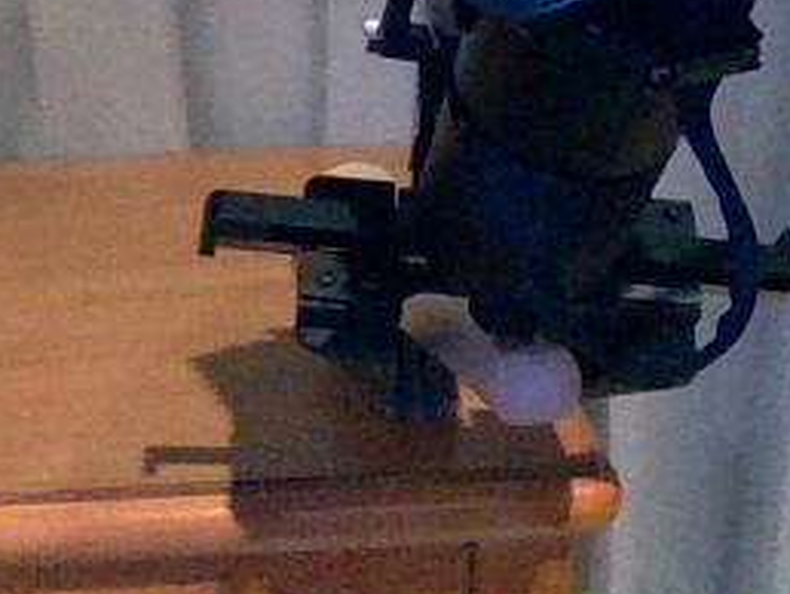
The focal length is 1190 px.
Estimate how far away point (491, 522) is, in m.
0.441
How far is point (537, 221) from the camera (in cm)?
29.7
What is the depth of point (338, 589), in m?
0.445
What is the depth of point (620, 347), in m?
0.337
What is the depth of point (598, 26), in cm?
24.9
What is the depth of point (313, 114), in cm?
81.7
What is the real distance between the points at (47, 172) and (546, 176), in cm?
60.1
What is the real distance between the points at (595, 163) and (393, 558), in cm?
23.2
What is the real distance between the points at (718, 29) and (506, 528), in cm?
26.2
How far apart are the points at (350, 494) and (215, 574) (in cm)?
6.7
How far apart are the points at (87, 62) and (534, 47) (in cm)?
59.7
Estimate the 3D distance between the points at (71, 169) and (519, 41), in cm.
60.2
